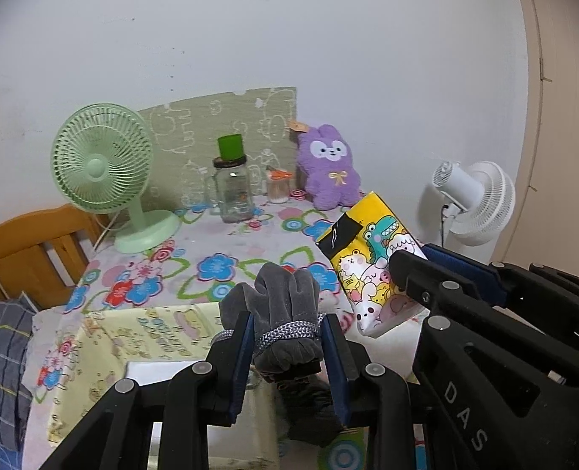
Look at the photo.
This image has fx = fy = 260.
| depth of pixel (352,138) (metres) | 0.688 |
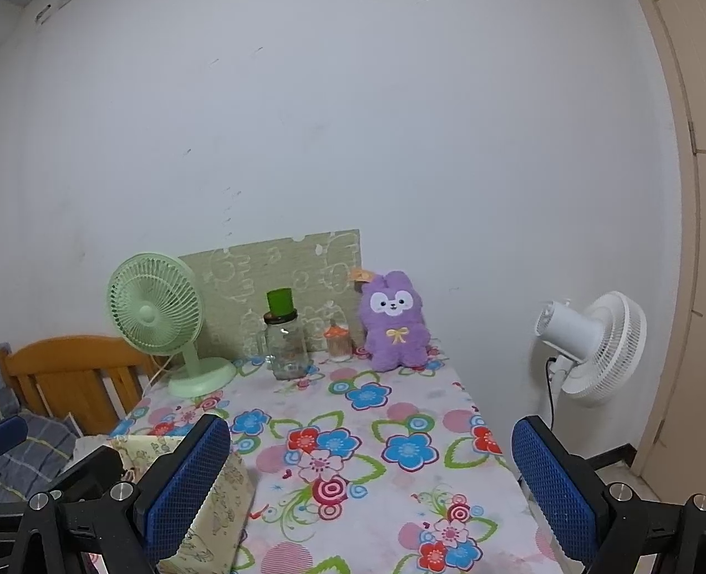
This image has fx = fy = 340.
| depth of pixel (290,415) (metres) | 0.569 |
